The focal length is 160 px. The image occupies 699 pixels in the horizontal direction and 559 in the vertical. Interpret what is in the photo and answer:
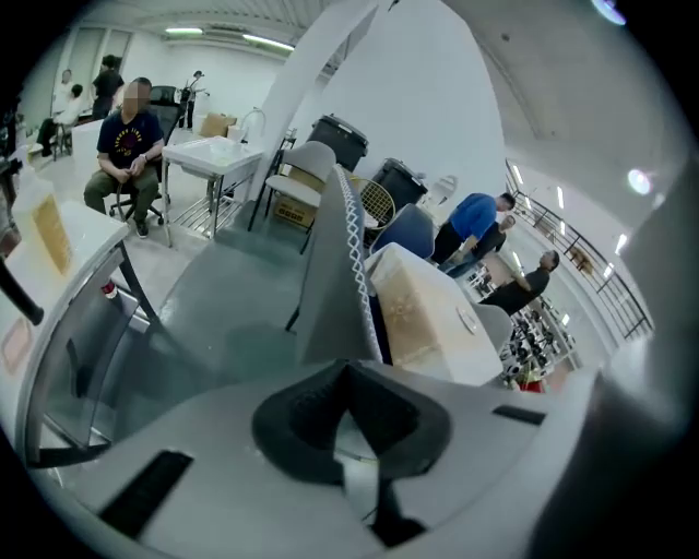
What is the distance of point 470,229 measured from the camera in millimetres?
1635

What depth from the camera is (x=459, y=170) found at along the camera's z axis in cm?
206.7

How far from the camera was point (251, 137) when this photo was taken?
1000 millimetres

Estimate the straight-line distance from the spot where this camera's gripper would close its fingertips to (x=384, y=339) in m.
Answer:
0.531

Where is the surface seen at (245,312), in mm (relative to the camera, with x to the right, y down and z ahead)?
(-533, 179, 778)

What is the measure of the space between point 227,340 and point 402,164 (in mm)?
2110

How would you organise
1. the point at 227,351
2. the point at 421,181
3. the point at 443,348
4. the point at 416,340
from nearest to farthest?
the point at 443,348
the point at 416,340
the point at 227,351
the point at 421,181

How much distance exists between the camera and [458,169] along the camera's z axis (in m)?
2.055

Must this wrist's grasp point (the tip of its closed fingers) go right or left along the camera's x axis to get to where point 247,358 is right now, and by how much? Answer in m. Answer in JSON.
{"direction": "left", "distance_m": 0.464}

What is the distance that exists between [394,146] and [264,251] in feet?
7.089

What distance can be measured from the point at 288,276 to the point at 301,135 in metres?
2.713

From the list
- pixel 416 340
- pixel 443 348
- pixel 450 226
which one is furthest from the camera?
pixel 450 226

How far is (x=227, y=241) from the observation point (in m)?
0.989

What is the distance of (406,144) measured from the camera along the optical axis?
181.8cm

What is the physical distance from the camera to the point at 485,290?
18.963 ft

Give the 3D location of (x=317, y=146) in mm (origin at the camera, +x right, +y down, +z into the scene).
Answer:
(-233, -1061, 1098)

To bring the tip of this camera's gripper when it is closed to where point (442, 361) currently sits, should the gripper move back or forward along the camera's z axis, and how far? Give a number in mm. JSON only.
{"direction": "forward", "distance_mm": 247}

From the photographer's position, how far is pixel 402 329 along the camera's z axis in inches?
19.74

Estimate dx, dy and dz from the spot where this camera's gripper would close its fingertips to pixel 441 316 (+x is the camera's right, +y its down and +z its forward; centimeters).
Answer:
(32.2, 7.5, 40.5)

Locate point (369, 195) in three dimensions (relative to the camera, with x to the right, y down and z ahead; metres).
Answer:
(0.284, -1.013, 1.865)

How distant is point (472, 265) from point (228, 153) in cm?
353.2

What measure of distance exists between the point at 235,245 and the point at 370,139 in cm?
207.0

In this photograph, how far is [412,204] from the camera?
96.9cm

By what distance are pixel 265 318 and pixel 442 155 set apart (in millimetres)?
2998

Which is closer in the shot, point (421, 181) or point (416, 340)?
point (416, 340)

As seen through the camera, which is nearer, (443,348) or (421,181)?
(443,348)

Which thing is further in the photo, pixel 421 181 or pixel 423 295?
pixel 421 181
